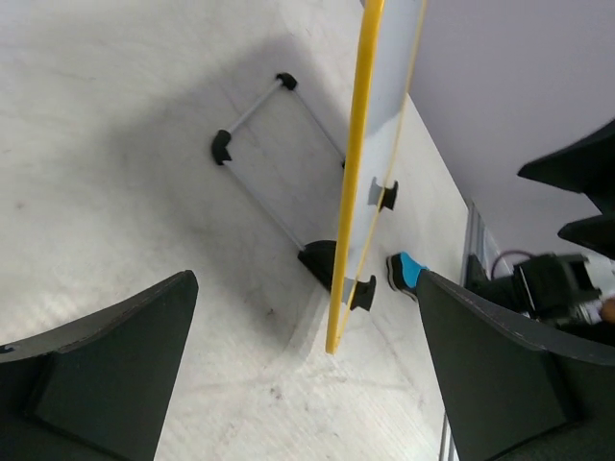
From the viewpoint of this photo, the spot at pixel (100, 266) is 6.9 inches away.
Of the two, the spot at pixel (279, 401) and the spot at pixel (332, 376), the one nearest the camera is the spot at pixel (279, 401).
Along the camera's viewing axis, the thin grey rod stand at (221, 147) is 10.0 inches out.
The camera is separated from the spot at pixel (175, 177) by 8.8 inches.
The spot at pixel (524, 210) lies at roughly 31.5 inches from the camera.
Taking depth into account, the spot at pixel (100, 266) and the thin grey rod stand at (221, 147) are 4.5 inches apart.
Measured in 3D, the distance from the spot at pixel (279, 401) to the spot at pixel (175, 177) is 5.9 inches.
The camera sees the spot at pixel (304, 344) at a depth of 10.4 inches.
